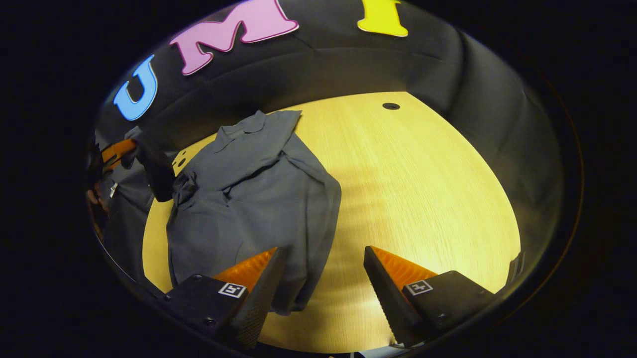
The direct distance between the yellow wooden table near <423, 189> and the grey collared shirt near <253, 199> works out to 297 mm.
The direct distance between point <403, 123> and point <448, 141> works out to 128 mm.
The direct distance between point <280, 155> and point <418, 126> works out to 343 mm.
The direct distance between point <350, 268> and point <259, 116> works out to 587 mm.
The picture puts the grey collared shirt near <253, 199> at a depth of 273 mm.
